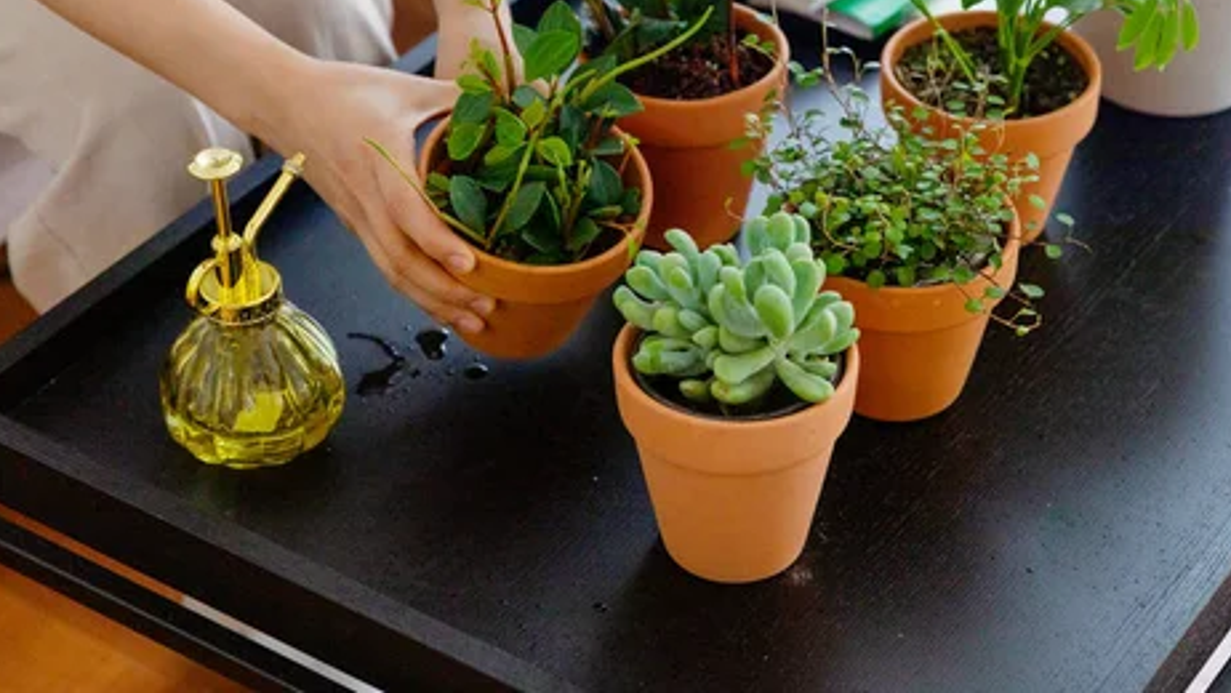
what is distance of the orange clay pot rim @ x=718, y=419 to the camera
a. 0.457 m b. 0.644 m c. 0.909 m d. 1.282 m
d
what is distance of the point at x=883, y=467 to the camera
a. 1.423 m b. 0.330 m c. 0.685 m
a
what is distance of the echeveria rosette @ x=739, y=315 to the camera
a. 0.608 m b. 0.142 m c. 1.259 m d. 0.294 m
c
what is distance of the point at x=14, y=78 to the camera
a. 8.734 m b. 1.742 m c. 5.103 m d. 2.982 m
b
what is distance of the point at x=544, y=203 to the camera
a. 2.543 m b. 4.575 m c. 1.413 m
c
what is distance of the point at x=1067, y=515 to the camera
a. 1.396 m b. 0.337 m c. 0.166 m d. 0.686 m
a
